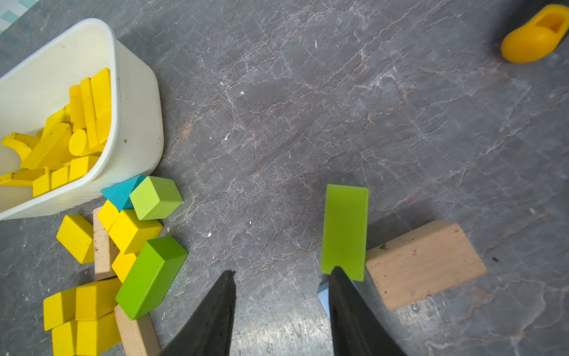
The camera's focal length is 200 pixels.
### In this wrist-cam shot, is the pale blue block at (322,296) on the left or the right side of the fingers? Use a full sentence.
For alignment with the pale blue block at (322,296), the direction of travel is right.

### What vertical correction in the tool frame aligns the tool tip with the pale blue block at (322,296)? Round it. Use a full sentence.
According to the wrist camera, the pale blue block at (322,296) sits relative to the claw's center line at 2 inches down.

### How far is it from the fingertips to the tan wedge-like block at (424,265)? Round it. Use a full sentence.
The tan wedge-like block at (424,265) is located 4 inches from the end effector's fingertips.

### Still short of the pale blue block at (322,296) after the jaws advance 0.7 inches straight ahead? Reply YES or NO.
YES.

